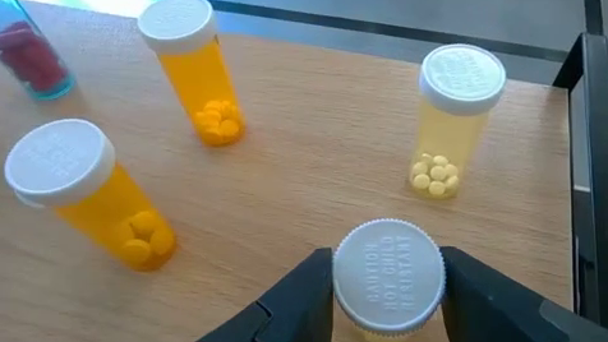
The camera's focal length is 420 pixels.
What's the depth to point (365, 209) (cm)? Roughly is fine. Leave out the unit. 17
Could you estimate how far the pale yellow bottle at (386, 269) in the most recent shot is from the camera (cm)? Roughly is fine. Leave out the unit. 9
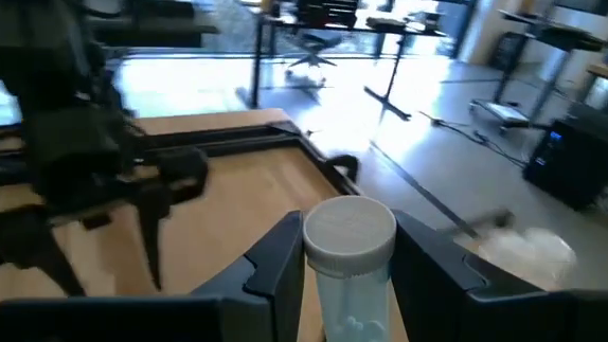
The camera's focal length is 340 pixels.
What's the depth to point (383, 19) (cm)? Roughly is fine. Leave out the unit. 260
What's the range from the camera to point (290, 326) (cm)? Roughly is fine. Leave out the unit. 8
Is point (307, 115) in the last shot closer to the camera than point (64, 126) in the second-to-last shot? no
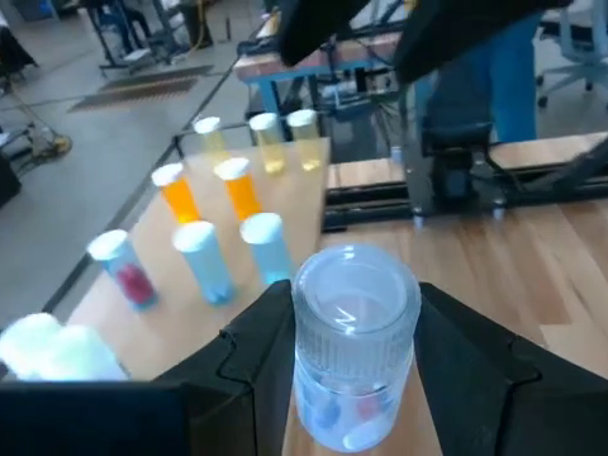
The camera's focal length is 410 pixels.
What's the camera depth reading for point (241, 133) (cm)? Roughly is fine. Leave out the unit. 307
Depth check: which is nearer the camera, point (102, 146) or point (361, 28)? point (361, 28)
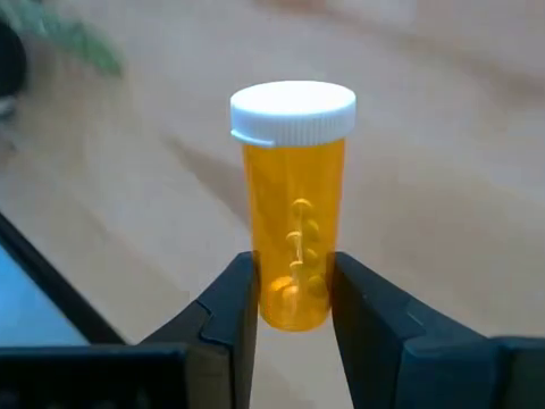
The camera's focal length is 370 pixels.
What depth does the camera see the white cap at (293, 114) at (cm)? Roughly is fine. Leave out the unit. 8
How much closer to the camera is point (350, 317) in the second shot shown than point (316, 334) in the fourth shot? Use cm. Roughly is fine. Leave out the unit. 8
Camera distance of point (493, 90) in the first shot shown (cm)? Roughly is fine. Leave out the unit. 12
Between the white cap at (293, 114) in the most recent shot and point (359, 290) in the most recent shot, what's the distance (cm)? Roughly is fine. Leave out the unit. 4
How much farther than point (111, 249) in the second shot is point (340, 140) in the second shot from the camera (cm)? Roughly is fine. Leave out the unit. 218
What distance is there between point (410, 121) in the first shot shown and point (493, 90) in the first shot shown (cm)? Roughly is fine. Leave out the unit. 7
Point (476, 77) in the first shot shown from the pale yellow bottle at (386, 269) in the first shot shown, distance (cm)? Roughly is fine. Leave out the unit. 7
